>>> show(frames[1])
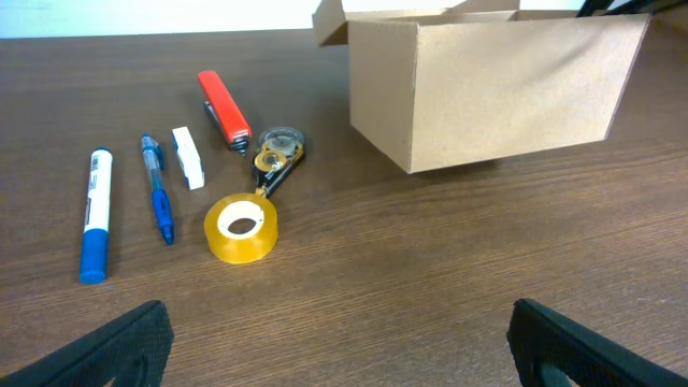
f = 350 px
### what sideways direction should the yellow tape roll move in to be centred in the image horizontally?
right

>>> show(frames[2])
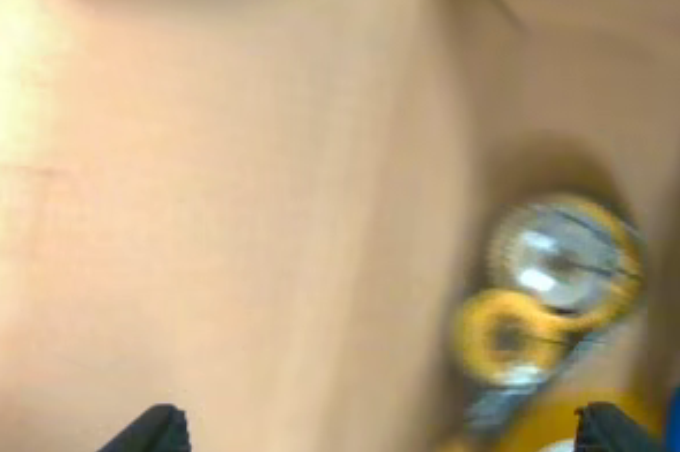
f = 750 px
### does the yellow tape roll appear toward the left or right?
right

